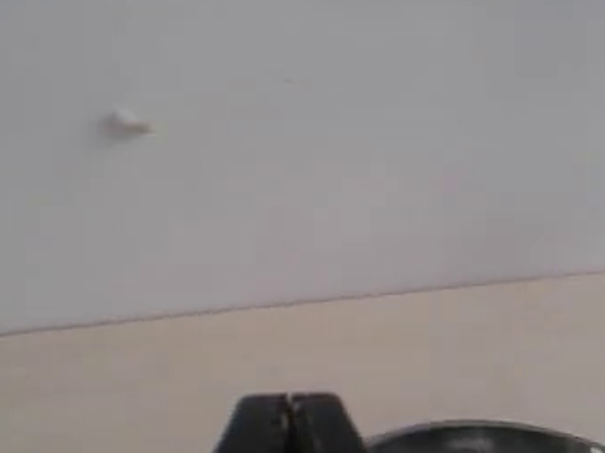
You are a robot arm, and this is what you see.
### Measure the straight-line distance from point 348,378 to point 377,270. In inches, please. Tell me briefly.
roughly 2.9 inches

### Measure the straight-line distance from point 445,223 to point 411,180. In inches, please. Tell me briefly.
roughly 1.7 inches

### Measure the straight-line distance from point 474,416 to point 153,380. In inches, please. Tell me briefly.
roughly 6.6 inches

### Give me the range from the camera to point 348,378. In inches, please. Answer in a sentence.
It's roughly 18.7 inches from the lens.

